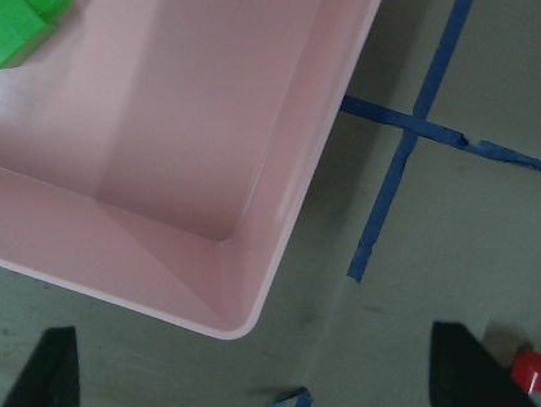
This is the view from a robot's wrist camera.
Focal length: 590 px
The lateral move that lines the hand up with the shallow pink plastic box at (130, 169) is 0.060 m left.
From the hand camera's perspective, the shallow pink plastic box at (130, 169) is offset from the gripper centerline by 0.008 m up.
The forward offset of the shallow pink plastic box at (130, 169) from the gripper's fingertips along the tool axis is 0.207 m.
